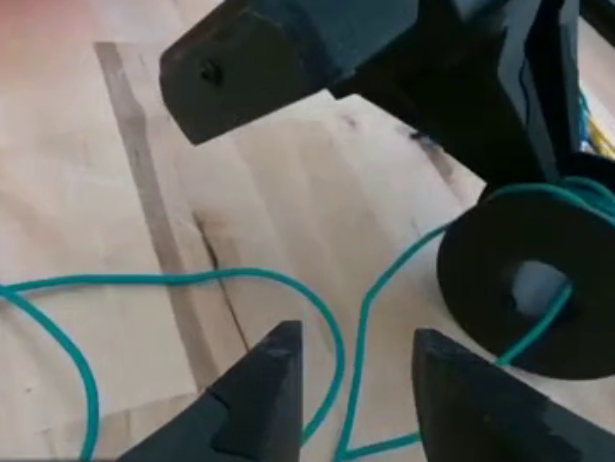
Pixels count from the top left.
[request] Camera distance of pixel [465, 461]?
[reply] 0.077 meters, roughly.
[request] What's the depth of pixel [556, 43] in this frame?
[reply] Estimated at 0.168 meters.
[request] checking depth order, pixel [511, 329] or pixel [472, 377] nearer the camera?
[reply] I'd say pixel [472, 377].
[request] Identify whichever of pixel [79, 60] and pixel [494, 130] lies farther from the camera.
[reply] That would be pixel [79, 60].
[request] What's the distance to pixel [491, 12] from the camera position?
[reply] Looks like 0.128 meters.
[request] What's the length of the vector from pixel [494, 130] to pixel [79, 60]?
[reply] About 0.171 meters apart.
[request] How far from pixel [472, 377] is pixel [511, 329]?
[reply] I get 0.103 meters.
